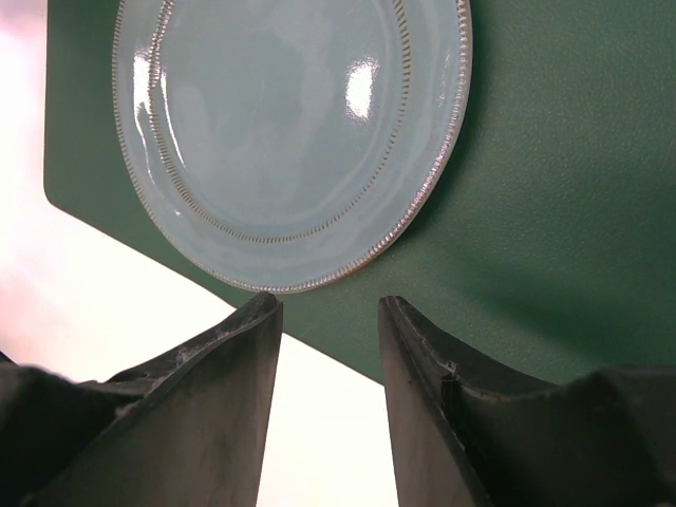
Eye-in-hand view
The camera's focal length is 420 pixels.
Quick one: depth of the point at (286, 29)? 21.2 cm
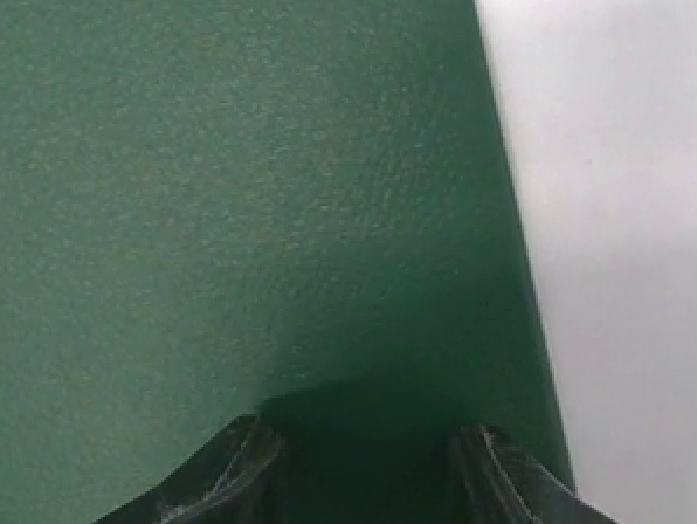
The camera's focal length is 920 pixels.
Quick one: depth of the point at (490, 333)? 14.8 cm
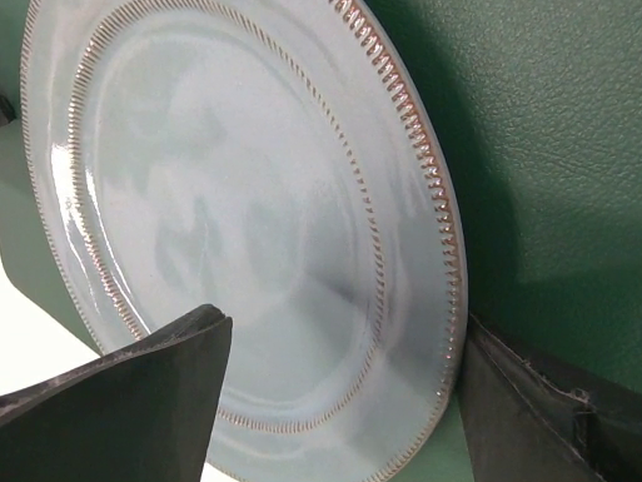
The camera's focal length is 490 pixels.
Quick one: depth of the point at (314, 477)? 19.0 cm
